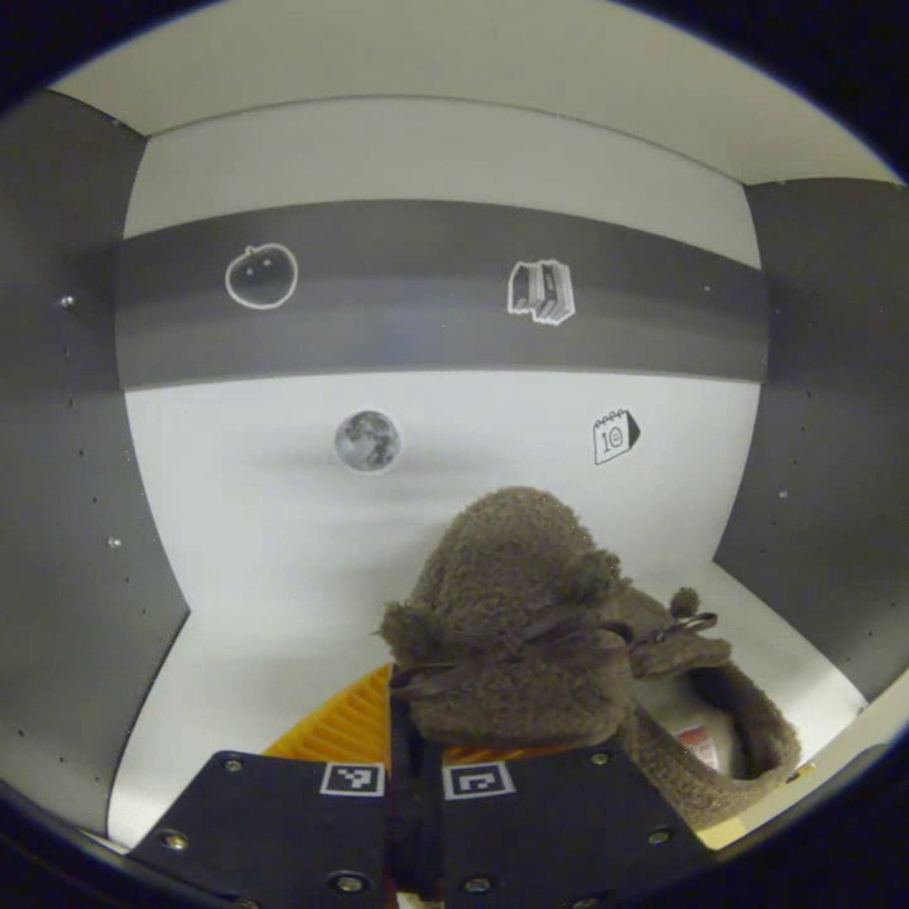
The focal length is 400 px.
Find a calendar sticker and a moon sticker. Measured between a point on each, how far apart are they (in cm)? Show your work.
Calendar sticker: pixel (614, 436), depth ≈ 25.5 cm
Moon sticker: pixel (368, 441), depth ≈ 23.6 cm
Difference in the image plane ≈ 16.8 cm
Depth difference = 25.5 − 23.6 = 1.9 cm
Straight-line distance = √(difference in the image plane² + depth difference²) = √(16.8² + 1.9²) = 16.9 cm
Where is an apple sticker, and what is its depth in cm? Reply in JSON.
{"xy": [261, 275], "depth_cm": 19.4}
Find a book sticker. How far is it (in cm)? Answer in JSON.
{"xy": [542, 292], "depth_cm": 21.5}
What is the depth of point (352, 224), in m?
0.19
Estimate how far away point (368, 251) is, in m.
0.20
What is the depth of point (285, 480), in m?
0.24
